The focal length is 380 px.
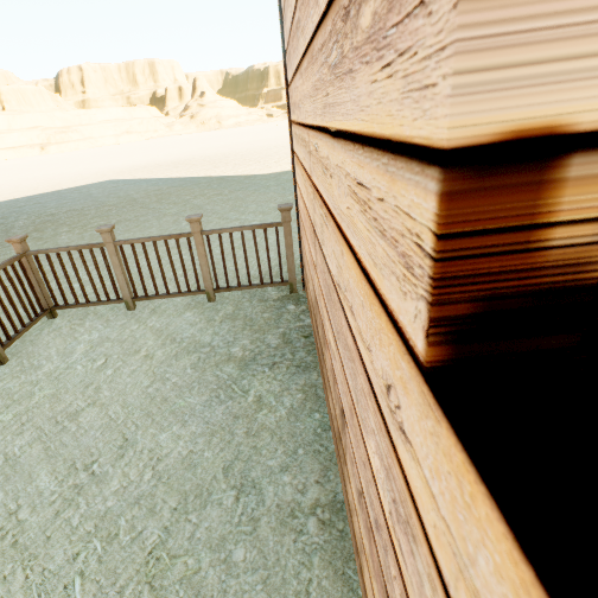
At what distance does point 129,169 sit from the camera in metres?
24.1

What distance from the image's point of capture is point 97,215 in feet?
34.8

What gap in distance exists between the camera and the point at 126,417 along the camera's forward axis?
277 cm

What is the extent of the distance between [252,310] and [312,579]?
2.90m

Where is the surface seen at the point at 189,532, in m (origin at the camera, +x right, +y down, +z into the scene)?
(-0.59, 1.24, 1.91)

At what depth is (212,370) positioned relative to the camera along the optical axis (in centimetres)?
324

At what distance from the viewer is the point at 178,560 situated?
1.77m

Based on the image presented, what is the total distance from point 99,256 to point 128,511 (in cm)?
582

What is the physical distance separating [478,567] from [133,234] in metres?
8.75

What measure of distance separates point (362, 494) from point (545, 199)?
3.76ft

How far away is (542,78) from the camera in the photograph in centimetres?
39

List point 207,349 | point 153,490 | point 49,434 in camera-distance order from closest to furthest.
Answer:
point 153,490, point 49,434, point 207,349

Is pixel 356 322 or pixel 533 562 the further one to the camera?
pixel 356 322

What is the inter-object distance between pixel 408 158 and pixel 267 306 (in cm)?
382

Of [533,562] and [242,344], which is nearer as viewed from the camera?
[533,562]

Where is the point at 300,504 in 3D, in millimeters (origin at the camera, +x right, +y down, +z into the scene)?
(7, 1137, 2018)

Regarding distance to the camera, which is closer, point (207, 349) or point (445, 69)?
point (445, 69)

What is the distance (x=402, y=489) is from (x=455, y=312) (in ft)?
1.34

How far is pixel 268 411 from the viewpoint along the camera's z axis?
272 centimetres

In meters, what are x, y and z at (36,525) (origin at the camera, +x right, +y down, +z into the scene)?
(-1.50, 1.29, 1.99)

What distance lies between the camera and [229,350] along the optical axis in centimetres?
352

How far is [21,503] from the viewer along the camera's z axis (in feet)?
6.96

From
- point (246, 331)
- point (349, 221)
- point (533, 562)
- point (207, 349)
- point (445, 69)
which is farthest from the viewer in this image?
point (246, 331)
